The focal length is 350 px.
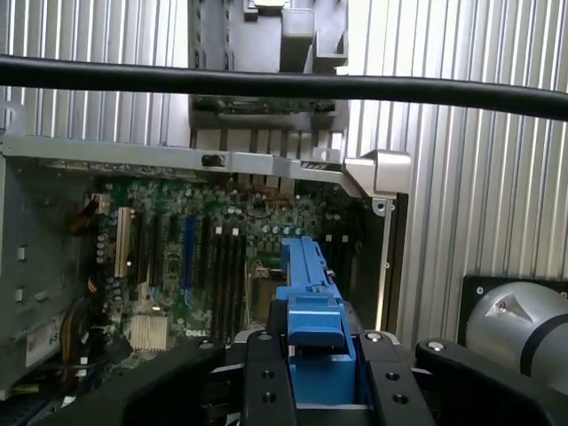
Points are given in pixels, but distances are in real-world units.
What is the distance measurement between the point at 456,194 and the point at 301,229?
0.218m

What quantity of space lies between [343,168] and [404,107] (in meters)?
0.215

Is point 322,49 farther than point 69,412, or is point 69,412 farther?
point 322,49

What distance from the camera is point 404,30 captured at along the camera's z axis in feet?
1.500

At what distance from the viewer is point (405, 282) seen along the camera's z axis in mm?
471

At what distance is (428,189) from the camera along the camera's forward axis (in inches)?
18.42

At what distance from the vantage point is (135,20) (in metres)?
0.442

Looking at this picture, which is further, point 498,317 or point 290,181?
point 498,317

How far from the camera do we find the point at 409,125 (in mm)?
464

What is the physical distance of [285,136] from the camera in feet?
1.503

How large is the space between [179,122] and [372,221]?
0.275m

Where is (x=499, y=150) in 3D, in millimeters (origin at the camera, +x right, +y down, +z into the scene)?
(293, -90, 470)

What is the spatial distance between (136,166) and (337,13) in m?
0.332

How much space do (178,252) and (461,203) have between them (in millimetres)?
381

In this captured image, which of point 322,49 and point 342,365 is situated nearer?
point 342,365

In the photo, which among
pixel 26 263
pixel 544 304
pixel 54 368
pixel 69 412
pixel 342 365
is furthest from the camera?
pixel 544 304

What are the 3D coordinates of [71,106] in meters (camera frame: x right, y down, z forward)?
(-0.272, -0.142, 0.442)

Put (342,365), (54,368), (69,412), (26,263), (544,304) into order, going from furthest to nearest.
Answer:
(544,304) > (54,368) > (26,263) > (342,365) > (69,412)

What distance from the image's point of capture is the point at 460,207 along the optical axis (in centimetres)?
47.1

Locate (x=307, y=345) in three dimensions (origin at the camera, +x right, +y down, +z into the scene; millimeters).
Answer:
(7, 39, 106)

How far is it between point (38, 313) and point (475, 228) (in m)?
0.529

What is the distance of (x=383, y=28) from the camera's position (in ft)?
1.496

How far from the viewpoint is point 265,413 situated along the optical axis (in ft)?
0.235
